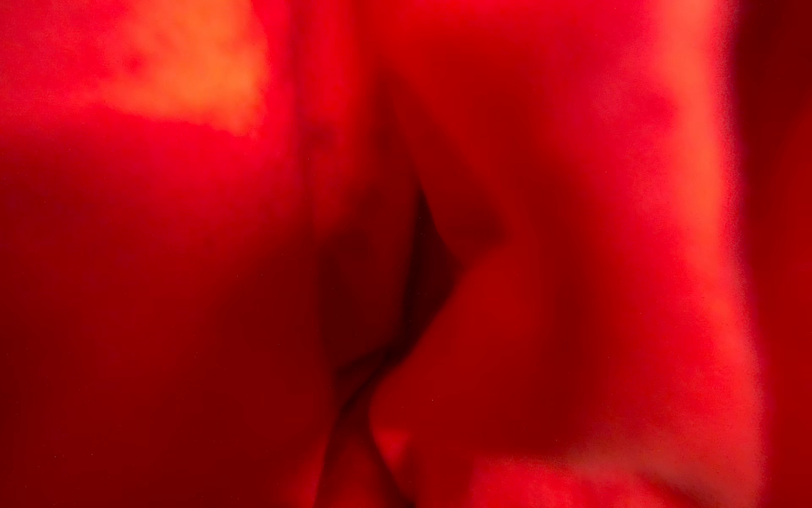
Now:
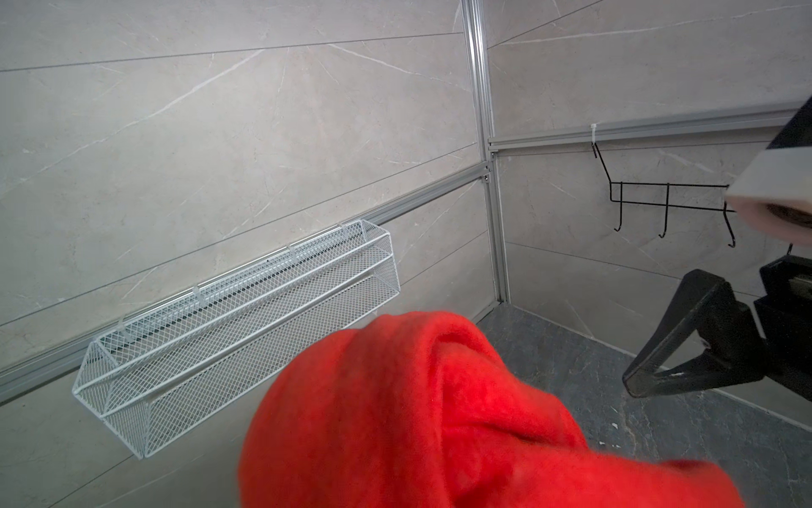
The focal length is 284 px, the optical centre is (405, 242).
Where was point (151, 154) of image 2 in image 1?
out of view
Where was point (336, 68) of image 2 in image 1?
out of view
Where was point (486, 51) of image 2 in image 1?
out of view
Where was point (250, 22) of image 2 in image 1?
out of view
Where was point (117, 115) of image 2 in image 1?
out of view
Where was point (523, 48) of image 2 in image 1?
out of view
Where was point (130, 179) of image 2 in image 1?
out of view
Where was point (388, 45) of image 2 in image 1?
out of view
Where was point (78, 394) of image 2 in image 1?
out of view
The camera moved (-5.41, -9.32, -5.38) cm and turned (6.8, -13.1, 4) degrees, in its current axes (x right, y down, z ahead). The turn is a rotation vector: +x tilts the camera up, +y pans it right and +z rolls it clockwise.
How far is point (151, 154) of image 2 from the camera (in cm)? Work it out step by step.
Same point in image 1: out of view, so can't triangulate
Depth by eye ≈ 40.6 cm
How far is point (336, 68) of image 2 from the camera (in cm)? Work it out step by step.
Same point in image 1: out of view, so can't triangulate
Depth by eye ≈ 53.8 cm
